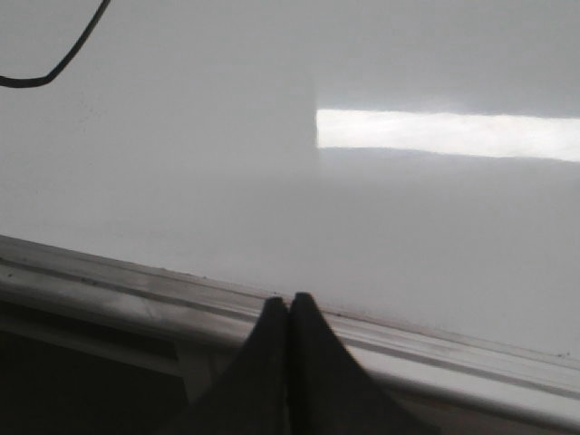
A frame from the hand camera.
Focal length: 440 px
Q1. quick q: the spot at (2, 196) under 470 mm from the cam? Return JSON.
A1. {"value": true}

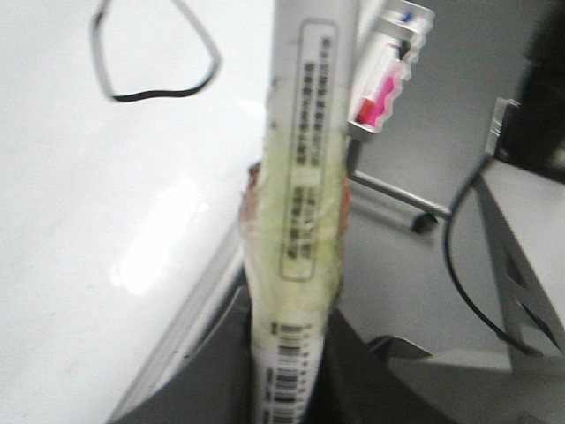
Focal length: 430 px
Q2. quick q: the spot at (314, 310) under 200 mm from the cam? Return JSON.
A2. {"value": true}

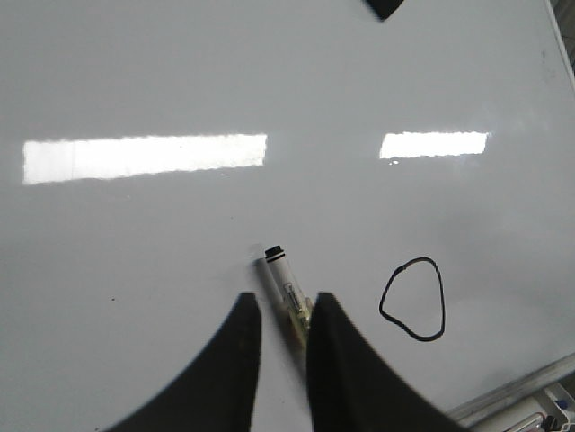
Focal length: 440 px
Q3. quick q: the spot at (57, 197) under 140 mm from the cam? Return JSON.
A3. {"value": false}

